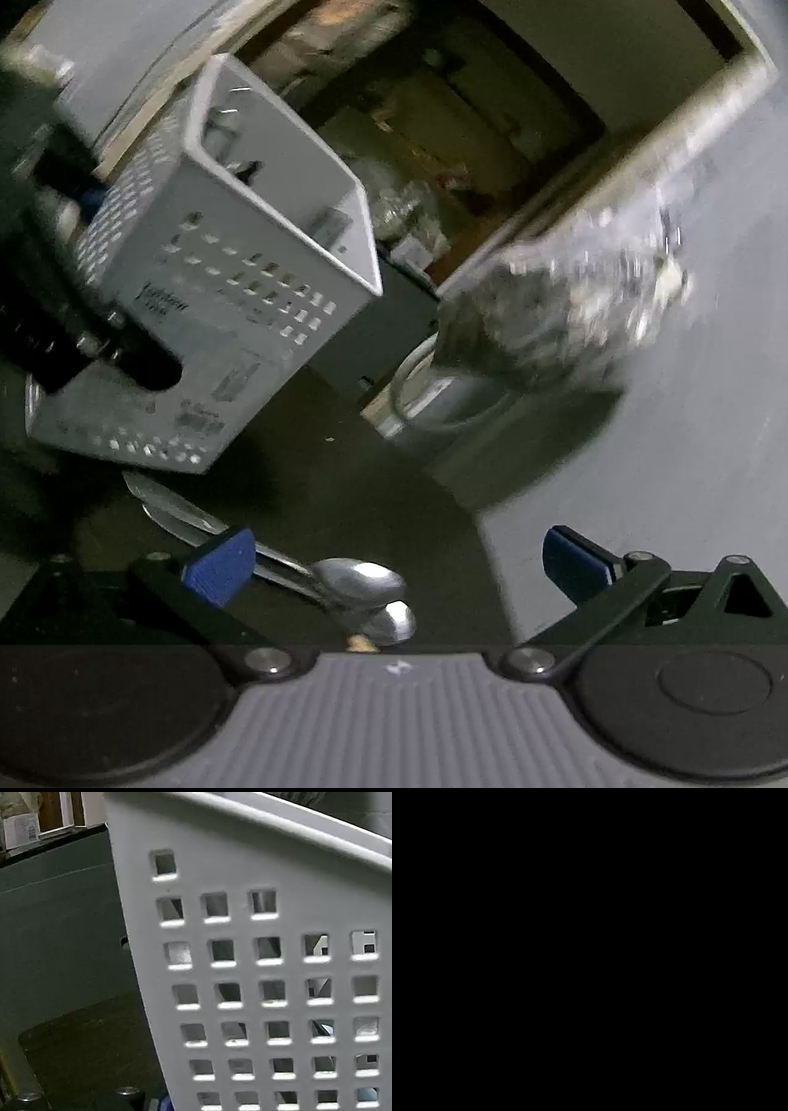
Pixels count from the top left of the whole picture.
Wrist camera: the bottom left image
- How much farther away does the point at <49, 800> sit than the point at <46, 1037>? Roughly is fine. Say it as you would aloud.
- One hundred thirty centimetres.
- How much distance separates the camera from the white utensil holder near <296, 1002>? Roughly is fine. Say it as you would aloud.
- Nine centimetres.
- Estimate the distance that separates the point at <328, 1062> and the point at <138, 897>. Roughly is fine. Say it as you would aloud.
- Five centimetres.
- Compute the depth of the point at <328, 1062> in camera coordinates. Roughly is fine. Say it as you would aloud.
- Nine centimetres.
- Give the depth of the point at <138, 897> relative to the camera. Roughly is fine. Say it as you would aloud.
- Nine centimetres.
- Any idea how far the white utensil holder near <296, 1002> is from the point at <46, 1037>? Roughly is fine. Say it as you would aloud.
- Thirty-four centimetres.
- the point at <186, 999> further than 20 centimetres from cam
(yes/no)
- No.
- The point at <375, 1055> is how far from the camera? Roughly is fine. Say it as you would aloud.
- Nine centimetres.
